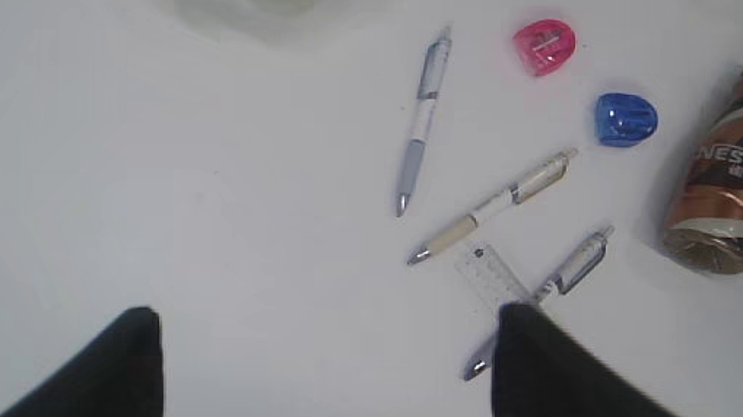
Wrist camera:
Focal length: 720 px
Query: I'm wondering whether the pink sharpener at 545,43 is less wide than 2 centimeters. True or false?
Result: false
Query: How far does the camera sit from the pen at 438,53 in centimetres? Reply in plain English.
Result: The camera sees the pen at 438,53 at a depth of 52.2 centimeters.
